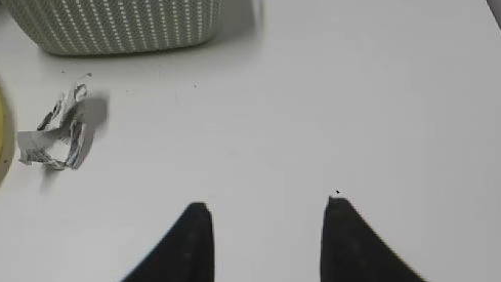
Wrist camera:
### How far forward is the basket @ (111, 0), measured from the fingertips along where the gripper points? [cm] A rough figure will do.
Along the tool axis, the basket @ (111, 0) sits beyond the tool tip by 32 cm.

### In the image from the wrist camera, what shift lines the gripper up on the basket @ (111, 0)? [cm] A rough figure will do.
The gripper is lined up with the basket @ (111, 0) once it moves 12 cm left and 0 cm up.

